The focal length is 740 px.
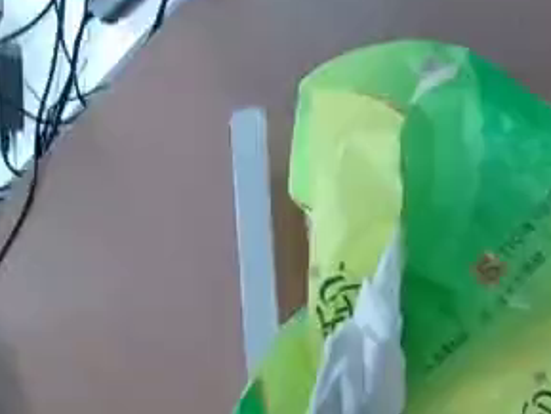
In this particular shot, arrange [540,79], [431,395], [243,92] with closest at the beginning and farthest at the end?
1. [431,395]
2. [540,79]
3. [243,92]

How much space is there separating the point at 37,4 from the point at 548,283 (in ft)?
2.642

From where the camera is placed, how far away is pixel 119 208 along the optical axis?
776mm

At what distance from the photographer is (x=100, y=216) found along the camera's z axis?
31.34 inches

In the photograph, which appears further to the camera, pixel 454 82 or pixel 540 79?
pixel 540 79

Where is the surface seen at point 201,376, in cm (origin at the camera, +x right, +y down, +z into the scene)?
(-6.6, 15.8, 71.4)

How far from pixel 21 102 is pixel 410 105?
2.614ft

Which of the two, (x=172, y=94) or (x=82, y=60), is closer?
(x=172, y=94)

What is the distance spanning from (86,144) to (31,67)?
12.4cm

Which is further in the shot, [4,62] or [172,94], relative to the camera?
[4,62]

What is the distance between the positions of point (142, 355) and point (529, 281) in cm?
66.7

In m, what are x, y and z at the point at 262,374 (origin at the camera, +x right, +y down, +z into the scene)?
(-0.002, 0.034, 0.154)

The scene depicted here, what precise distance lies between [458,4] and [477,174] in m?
0.427

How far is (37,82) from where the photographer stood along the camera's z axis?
0.852 metres

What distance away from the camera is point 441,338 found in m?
0.136

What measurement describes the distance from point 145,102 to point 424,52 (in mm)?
616

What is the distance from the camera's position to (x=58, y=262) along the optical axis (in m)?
0.843

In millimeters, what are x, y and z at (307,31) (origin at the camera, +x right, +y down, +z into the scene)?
(28, -146, 616)

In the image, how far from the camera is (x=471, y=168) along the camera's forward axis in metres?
0.137

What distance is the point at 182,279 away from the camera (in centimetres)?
72.4

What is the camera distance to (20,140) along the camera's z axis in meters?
0.878

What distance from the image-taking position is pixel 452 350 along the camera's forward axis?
136mm

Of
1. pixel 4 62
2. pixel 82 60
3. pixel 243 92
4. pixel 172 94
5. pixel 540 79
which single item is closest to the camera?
pixel 540 79
